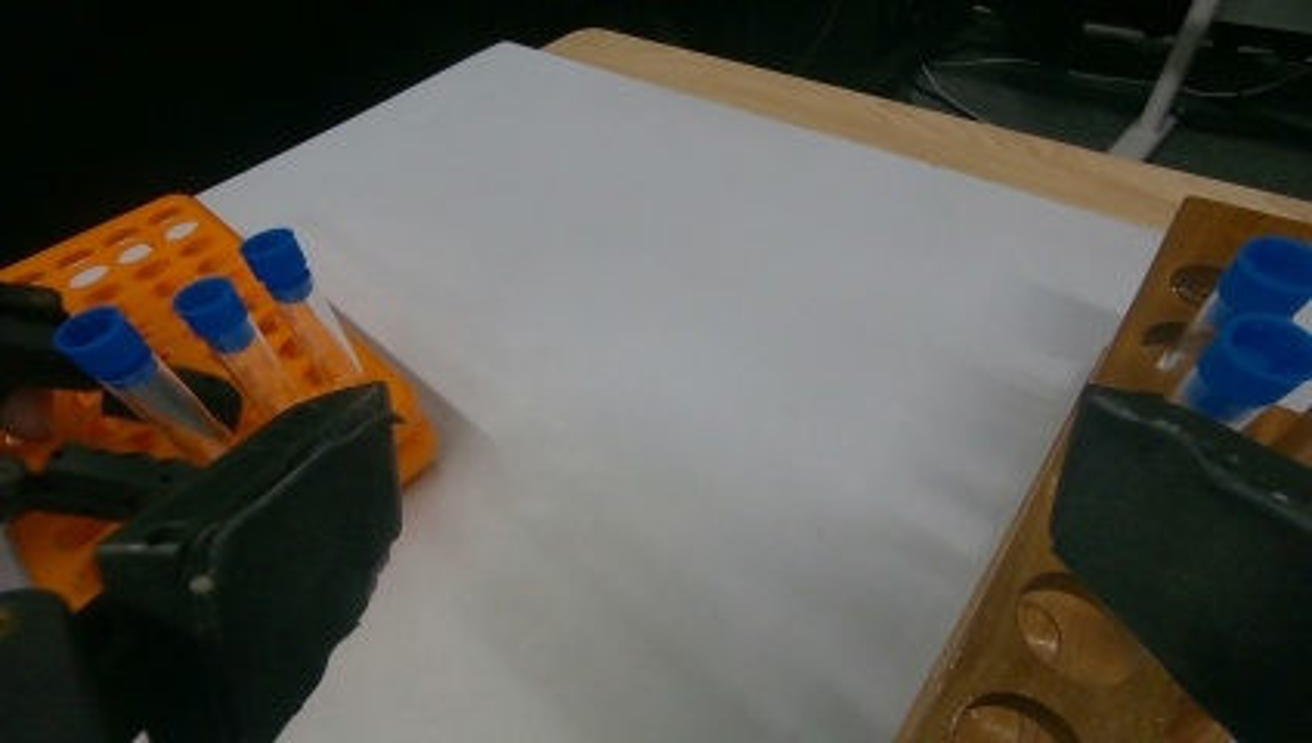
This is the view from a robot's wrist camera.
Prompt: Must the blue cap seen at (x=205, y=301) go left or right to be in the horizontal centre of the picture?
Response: Right

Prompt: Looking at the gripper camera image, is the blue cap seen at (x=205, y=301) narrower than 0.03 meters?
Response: Yep

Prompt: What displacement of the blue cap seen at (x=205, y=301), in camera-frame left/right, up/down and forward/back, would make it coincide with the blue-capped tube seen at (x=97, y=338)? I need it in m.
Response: Left 0.017 meters / down 0.011 meters / back 0.017 meters

